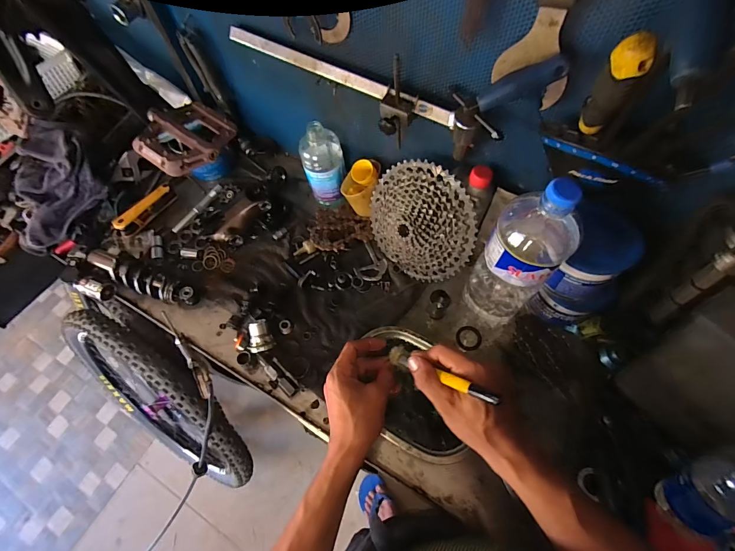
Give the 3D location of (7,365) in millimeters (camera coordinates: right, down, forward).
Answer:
(-1494, 373, 1506)

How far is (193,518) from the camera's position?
1193 mm

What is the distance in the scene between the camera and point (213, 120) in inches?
19.15

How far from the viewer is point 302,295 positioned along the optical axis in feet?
2.075

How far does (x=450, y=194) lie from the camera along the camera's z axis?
0.537 metres

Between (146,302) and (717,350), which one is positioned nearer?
(717,350)

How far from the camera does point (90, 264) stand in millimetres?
641

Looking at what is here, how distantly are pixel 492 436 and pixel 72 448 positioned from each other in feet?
5.385

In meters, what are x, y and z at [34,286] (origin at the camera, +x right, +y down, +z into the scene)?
(-0.845, 0.028, 0.921)

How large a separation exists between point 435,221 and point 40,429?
1689mm

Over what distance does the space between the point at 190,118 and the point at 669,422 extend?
0.727 m

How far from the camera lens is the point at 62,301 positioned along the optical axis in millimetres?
1600

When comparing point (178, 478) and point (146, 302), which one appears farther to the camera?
point (178, 478)

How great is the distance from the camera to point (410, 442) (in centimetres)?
52.1

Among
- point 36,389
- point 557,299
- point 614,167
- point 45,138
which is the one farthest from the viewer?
point 36,389

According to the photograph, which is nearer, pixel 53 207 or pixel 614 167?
pixel 614 167

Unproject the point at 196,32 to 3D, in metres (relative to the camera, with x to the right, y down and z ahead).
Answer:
(-0.289, -0.411, 0.613)

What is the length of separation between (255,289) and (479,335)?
39.2 centimetres

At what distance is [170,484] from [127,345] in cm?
70.9

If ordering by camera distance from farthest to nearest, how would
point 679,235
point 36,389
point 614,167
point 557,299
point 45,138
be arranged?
1. point 36,389
2. point 45,138
3. point 557,299
4. point 679,235
5. point 614,167

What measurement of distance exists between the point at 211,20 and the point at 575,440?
0.832 meters

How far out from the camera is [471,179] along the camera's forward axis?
524mm

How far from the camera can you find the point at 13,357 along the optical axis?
151.9 cm
